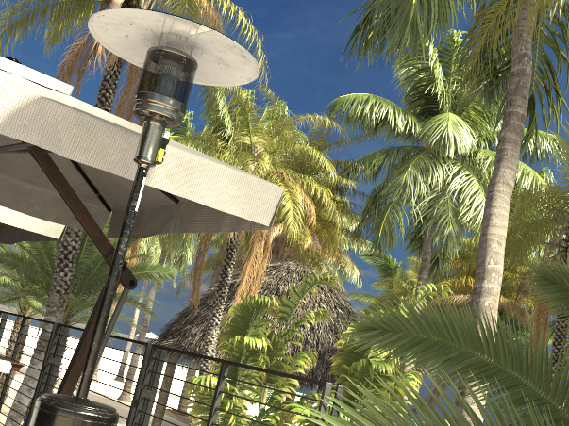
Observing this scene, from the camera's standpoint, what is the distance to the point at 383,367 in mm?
10186

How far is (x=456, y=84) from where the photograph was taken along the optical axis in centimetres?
2963

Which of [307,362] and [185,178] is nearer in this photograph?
[185,178]

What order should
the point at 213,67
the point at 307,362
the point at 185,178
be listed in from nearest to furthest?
1. the point at 213,67
2. the point at 185,178
3. the point at 307,362

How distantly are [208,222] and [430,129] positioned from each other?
21845 millimetres

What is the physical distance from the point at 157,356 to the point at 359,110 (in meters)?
23.8

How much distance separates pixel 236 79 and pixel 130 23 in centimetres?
52

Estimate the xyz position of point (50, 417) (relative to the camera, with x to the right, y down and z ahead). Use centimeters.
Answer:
(-82, 72, 294)

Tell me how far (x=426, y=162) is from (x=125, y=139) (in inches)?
958

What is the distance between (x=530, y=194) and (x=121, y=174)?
17.6 m

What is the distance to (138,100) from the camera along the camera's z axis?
3245 millimetres

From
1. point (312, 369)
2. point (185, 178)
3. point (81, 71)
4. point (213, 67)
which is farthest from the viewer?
point (312, 369)

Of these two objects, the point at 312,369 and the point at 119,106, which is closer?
the point at 119,106

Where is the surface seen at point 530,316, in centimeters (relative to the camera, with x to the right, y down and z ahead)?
(966, 405, 3264)

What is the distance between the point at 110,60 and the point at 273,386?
7.76m

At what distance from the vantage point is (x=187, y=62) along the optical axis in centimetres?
328

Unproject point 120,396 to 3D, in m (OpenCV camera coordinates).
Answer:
(-8.60, 9.61, 43.80)

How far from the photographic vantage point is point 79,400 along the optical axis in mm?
3038

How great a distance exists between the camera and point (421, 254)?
31.5m

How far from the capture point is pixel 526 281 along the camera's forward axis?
5.66 metres

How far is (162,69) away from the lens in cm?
324

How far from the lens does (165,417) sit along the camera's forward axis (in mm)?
25950

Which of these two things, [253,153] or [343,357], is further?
[253,153]
